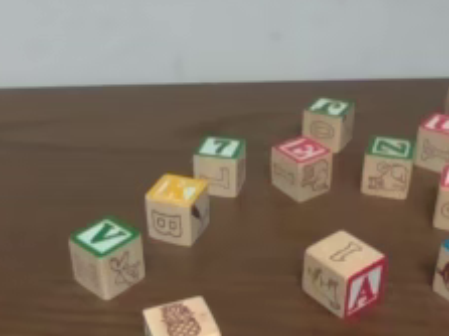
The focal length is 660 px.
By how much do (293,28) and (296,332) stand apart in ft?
1.11

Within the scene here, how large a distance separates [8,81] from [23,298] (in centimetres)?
32.7

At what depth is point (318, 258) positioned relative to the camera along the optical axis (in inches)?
13.45

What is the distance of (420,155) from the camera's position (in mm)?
477

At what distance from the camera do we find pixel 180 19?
0.60 meters

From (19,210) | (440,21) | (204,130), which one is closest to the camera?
(19,210)

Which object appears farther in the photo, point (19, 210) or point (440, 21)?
point (440, 21)

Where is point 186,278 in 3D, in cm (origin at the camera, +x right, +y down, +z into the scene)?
(-2.3, 6.4, 37.6)

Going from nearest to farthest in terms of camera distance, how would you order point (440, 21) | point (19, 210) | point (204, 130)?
point (19, 210), point (204, 130), point (440, 21)

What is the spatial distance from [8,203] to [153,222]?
0.12 m

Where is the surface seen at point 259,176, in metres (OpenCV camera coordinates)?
(0.023, 0.006, 0.472)

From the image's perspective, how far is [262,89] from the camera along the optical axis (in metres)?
0.61

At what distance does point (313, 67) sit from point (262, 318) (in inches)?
12.95

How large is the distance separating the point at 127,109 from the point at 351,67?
211 mm

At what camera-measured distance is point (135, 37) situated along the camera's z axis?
606 millimetres

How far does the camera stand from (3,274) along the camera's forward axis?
0.38 metres

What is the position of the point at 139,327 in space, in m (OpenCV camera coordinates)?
(-0.045, 0.084, 0.341)

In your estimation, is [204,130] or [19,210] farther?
[204,130]

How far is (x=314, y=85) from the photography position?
610 millimetres

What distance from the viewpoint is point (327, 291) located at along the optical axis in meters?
0.34

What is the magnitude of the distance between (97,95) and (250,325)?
1.076 feet

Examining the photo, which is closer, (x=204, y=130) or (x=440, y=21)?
(x=204, y=130)

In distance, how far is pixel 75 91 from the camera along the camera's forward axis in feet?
2.02
